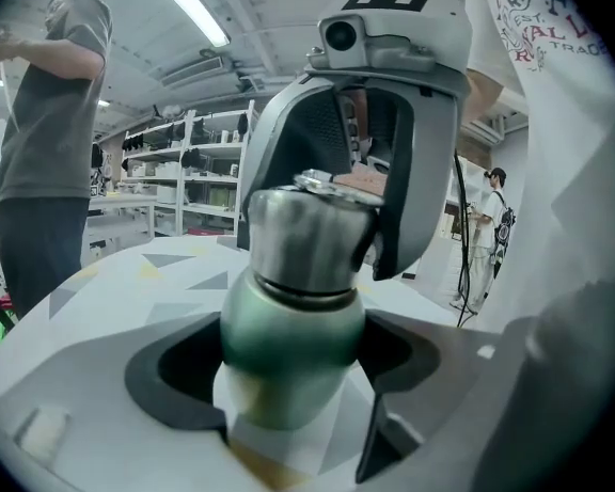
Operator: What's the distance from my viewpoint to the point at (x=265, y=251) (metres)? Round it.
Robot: Roughly 0.07 m.
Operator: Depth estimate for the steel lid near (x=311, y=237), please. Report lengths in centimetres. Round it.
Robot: It's roughly 7 cm from the lens.
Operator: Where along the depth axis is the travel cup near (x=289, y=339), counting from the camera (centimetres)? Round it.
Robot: Around 7 cm.
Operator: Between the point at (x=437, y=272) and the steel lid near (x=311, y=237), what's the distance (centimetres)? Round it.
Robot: 276 cm or so.
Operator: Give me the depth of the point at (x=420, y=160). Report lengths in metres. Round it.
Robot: Somewhere near 0.05 m.
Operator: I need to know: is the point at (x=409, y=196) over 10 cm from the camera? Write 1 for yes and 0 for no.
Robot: 0
